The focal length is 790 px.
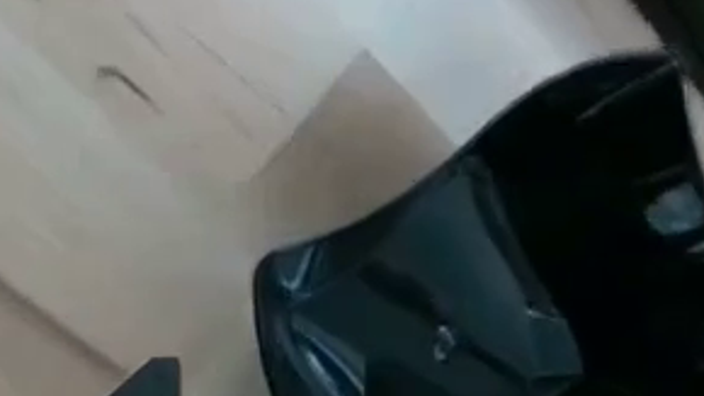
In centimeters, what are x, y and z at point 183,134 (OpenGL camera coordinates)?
(-3.0, 1.1, -13.9)

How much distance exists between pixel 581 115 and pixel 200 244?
71mm

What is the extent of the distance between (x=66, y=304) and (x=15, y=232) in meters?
0.015

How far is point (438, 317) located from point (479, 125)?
0.132 ft

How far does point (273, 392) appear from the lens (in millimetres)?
136

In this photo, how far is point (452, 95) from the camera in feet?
0.542

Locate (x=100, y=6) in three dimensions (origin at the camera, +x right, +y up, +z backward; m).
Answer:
(-0.043, 0.033, -0.132)

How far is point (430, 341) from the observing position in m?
0.158

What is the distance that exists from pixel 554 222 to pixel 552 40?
4.0cm

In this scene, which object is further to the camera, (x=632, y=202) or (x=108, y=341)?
(x=632, y=202)

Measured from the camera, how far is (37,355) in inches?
4.96

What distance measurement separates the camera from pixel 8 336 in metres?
0.124

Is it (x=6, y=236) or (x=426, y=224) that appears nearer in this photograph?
(x=6, y=236)

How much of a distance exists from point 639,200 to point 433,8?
5.3 centimetres

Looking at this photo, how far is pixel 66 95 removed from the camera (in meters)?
0.129

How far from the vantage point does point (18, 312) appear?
0.409ft

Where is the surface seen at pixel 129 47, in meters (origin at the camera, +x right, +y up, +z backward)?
(-0.039, 0.026, -0.134)

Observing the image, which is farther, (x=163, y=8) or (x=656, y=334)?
(x=656, y=334)

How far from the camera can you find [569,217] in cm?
16.1

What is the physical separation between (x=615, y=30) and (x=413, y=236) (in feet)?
0.222

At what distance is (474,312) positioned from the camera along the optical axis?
0.162 meters
